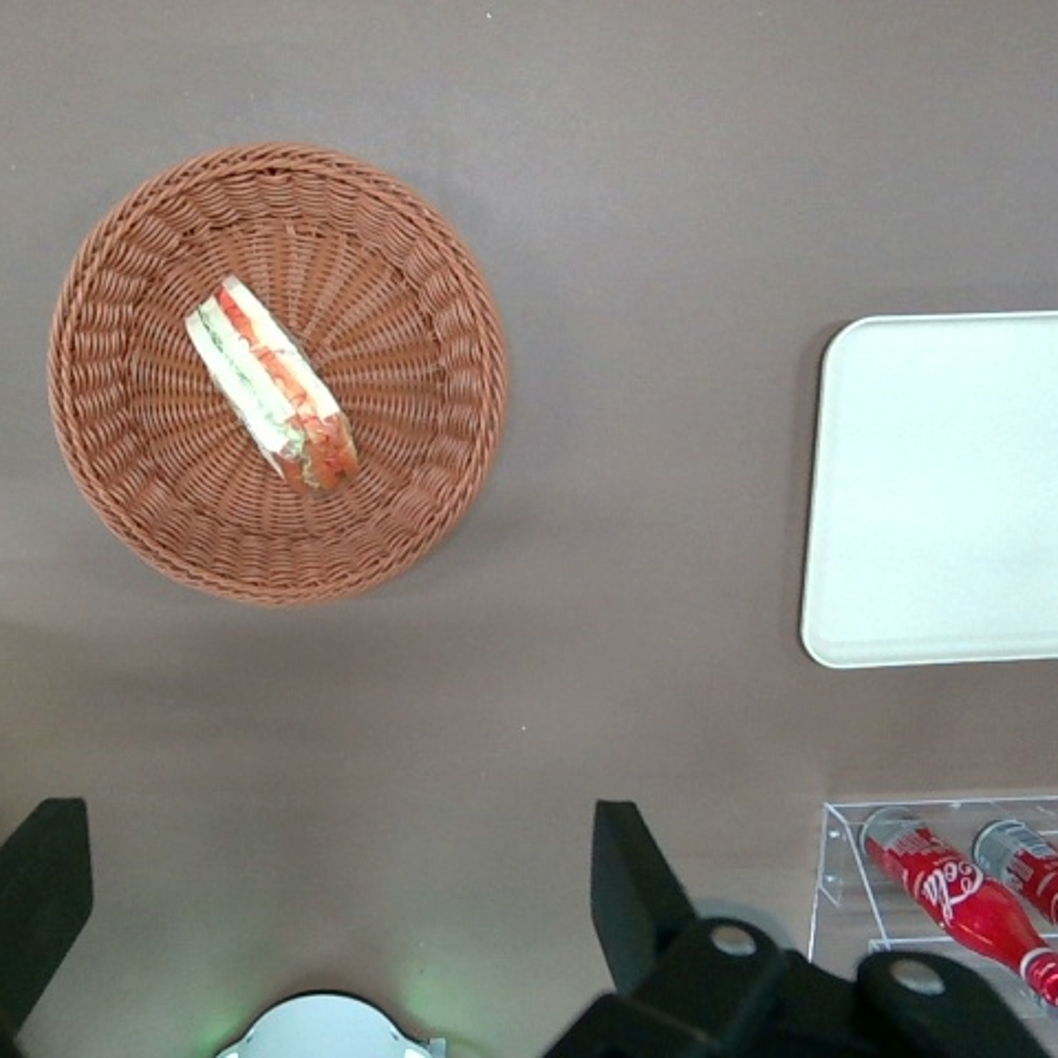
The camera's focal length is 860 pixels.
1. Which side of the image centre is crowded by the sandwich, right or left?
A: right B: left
B
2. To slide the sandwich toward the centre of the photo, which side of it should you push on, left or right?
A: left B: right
A
